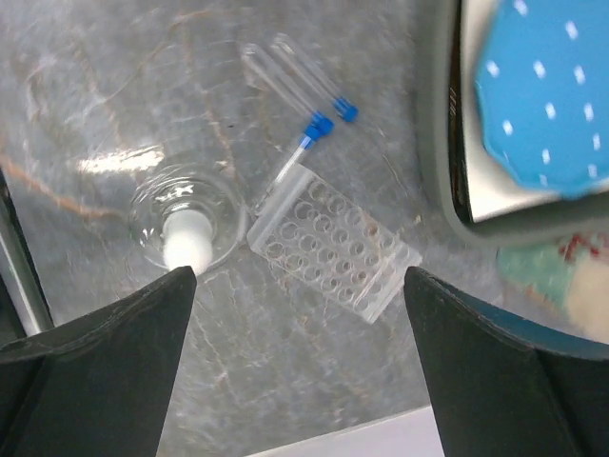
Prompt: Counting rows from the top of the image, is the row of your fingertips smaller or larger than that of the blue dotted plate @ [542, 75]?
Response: larger

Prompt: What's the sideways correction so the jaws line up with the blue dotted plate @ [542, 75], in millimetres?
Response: right by 188 mm

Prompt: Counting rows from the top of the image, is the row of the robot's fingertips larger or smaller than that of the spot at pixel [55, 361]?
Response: smaller

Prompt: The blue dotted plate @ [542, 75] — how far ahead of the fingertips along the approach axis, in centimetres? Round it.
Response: ~19 cm

